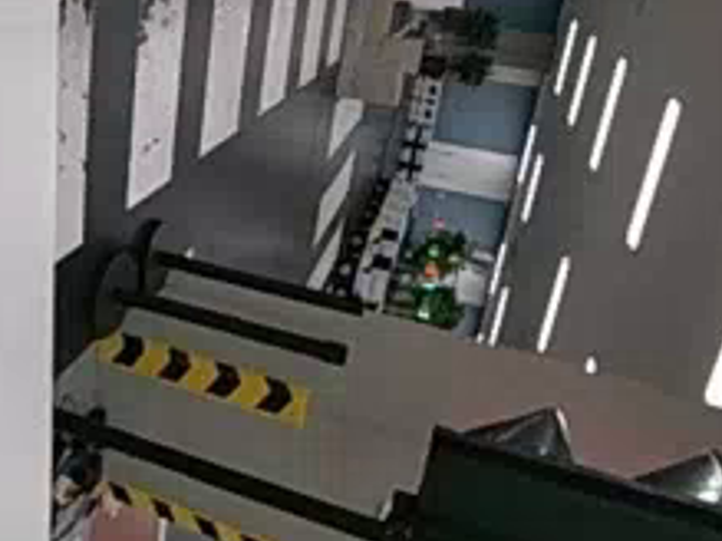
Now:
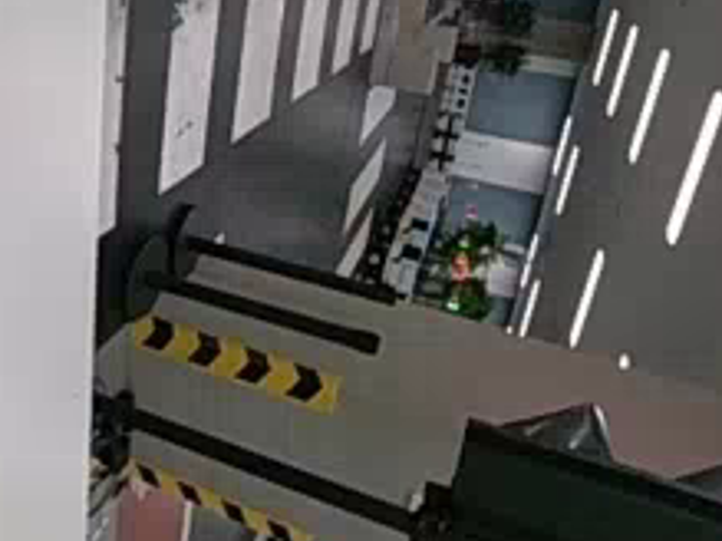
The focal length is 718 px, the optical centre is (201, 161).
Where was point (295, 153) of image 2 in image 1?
[263, 166]
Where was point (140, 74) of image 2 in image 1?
[105, 91]
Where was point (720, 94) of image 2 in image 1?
[674, 101]
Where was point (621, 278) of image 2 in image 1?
[586, 284]
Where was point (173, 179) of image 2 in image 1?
[140, 195]
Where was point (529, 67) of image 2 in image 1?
[493, 77]
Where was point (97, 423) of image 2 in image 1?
[65, 442]
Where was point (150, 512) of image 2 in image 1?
[123, 531]
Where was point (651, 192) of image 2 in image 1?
[612, 199]
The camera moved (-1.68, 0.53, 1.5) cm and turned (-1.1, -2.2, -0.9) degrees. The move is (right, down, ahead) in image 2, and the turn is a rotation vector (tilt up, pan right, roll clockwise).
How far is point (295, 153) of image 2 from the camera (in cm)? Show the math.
In image 1: (263, 166)
Lens distortion: small
Without the rotation = (263, 166) rotated by (1.1, 2.2, 0.9) degrees = (291, 153)
Shift in x = 291 - 295 = -4 px, too small to triangulate
Estimated depth ≈ 452.7 cm
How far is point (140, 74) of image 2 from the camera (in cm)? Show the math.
In image 1: (105, 91)
Lens distortion: small
Without the rotation = (105, 91) rotated by (1.1, 2.2, 0.9) degrees = (134, 76)
Shift in x = 134 - 140 = -6 px, too small to triangulate
Estimated depth ≈ 231.1 cm
